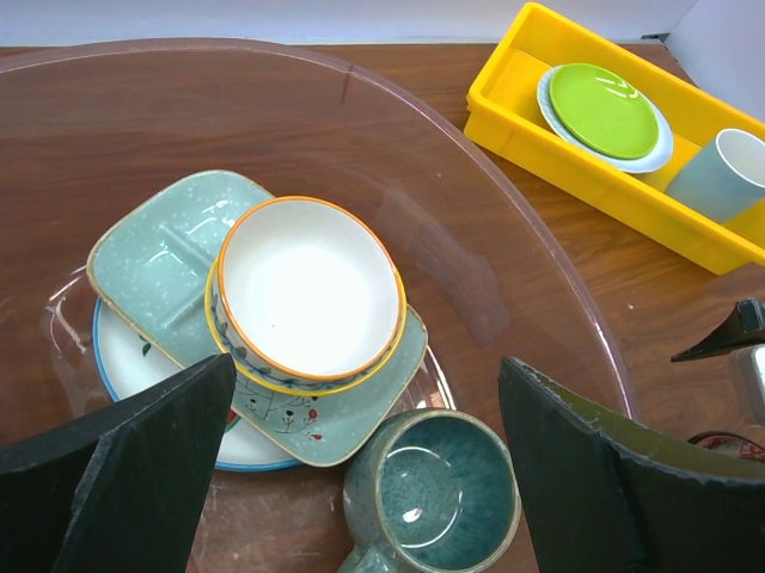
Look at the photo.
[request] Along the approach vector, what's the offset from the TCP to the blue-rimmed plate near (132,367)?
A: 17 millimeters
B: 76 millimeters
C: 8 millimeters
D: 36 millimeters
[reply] B
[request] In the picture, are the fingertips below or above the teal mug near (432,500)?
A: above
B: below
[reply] A
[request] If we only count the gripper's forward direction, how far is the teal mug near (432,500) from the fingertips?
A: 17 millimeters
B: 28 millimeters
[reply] B
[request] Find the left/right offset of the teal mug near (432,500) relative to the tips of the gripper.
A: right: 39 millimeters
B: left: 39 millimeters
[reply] A
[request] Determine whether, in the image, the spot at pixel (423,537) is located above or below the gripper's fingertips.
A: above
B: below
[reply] B
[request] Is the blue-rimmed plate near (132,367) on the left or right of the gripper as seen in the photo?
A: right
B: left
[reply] B
